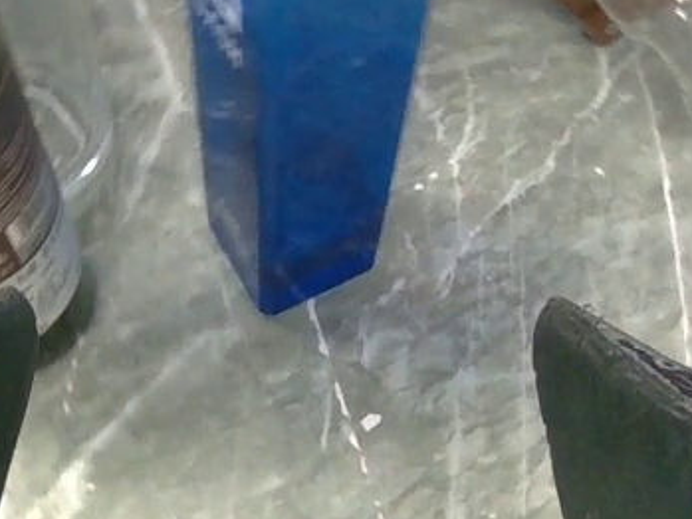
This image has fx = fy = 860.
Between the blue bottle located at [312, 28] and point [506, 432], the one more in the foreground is the blue bottle located at [312, 28].
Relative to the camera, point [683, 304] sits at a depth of 40.0 centimetres.
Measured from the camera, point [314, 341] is 37.6 centimetres away.
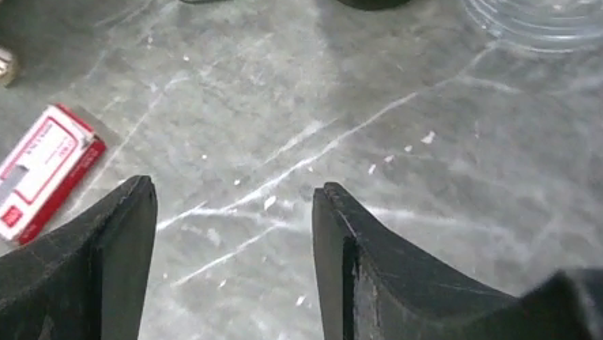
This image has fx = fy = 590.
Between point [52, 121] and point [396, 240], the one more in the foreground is point [396, 240].
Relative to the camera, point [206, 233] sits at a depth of 29.4 centimetres.
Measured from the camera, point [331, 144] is 29.5 centimetres away.
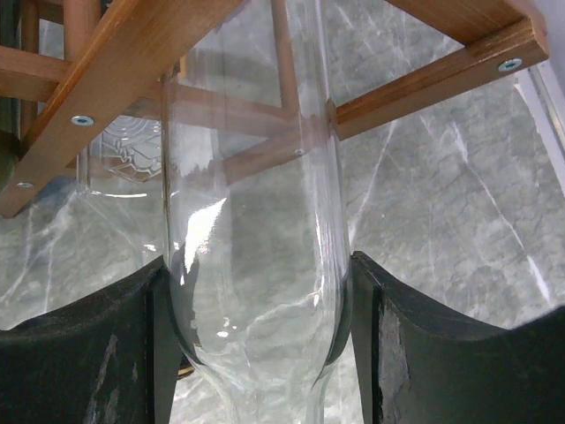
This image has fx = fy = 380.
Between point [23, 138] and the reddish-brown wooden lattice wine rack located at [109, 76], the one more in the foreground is the reddish-brown wooden lattice wine rack located at [109, 76].
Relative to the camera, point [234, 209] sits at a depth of 11.9 centimetres.
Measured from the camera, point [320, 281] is 12.4 centimetres away.
